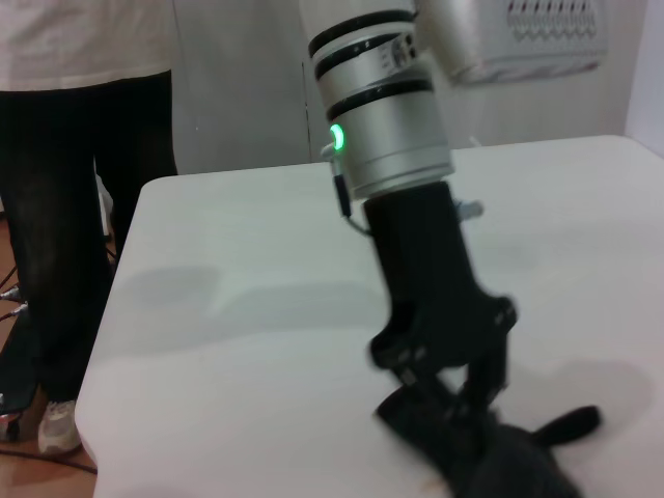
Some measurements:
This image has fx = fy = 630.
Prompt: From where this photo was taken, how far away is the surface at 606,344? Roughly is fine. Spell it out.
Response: forty-four centimetres

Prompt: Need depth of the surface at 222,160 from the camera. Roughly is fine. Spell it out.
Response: one hundred eighty-three centimetres

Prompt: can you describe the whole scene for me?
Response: a robot arm with a glowing green light hangs over a white table, its black gripper down by a blurry dark object. on the left, someone in dark pants and a light top stands beside the table, with their head out of frame. there's a plain grey wall behind and a brownish floor with some cables.

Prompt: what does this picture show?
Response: a silver and black robot arm reaching down to a dark object on a white table, with someone standing nearby.

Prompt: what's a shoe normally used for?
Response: it's worn to protect your foot when you walk.

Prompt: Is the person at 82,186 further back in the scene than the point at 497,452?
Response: yes

